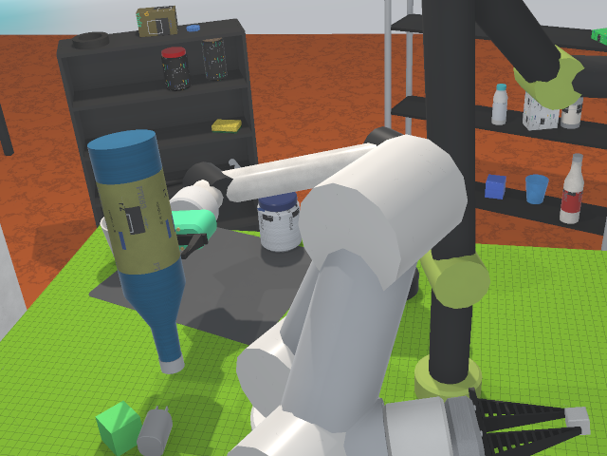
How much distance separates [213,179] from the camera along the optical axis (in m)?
1.057

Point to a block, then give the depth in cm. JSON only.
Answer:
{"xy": [119, 427], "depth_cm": 88.7}

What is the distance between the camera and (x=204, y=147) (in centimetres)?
275.4

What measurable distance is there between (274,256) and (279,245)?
0.021 meters

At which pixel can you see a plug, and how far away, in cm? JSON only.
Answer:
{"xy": [155, 432], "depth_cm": 88.4}

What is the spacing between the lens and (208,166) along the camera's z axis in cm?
109.3

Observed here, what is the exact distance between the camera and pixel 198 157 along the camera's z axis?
276.7cm

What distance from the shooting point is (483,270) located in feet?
2.720

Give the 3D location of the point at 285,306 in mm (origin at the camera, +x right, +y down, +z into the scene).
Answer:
(-29, 122, 1145)

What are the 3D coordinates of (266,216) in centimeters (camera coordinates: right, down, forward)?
(-6.2, -2.0, 124.3)

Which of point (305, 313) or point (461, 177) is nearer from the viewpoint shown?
point (461, 177)

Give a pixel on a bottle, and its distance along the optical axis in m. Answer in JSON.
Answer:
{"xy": [142, 234], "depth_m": 0.827}

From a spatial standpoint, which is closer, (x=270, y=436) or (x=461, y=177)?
(x=270, y=436)

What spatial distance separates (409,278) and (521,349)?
44.1 centimetres

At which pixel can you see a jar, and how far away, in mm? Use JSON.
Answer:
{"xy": [279, 221], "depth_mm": 1243}

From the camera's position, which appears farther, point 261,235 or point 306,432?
point 261,235

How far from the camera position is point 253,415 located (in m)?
0.899

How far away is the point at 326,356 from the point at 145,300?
30.0cm

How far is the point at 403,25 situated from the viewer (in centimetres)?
241.5

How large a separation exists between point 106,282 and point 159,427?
40.2 centimetres

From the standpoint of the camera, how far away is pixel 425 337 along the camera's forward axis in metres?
1.060
